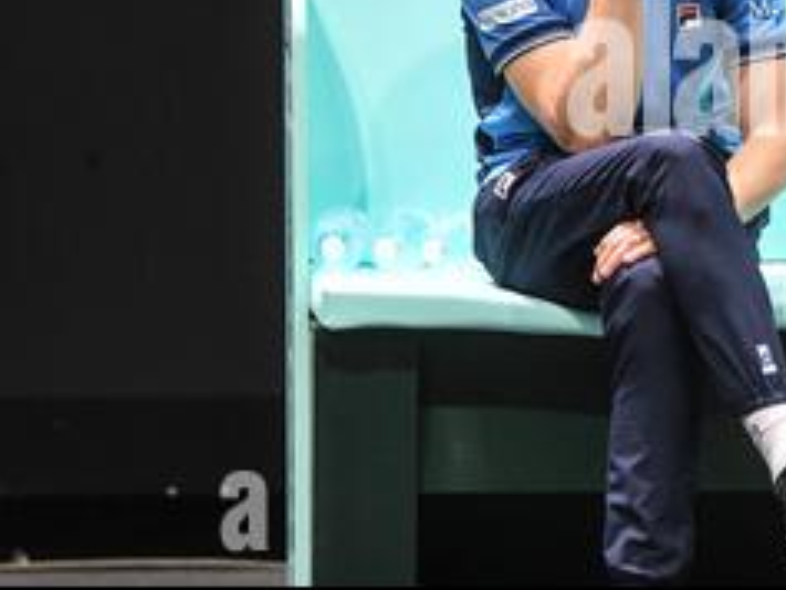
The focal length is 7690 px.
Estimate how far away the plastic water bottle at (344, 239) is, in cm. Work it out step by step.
Opposite edges: (341, 209), (341, 271)
Physical span ≈ 9.7 cm
Span in pixels = 271 − 209 = 62 px
Distance = focal length × physical span / span in pixels = 7690 × 9.7 / 62 = 1203.1 cm
